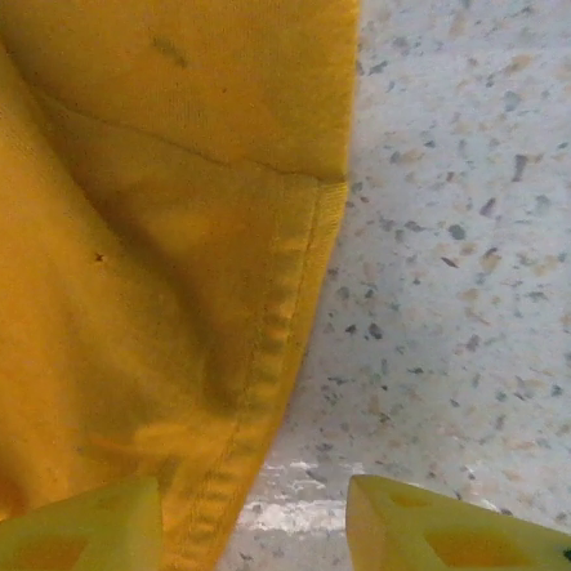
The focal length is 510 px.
Find how much the stitched hem near (270, 349) is above or below the end effector axis, per the wrist camera. (in metres) A rough figure will do. Answer in a sentence.
The up/down offset of the stitched hem near (270, 349) from the tool axis, in the tool frame, is 0.02 m up.

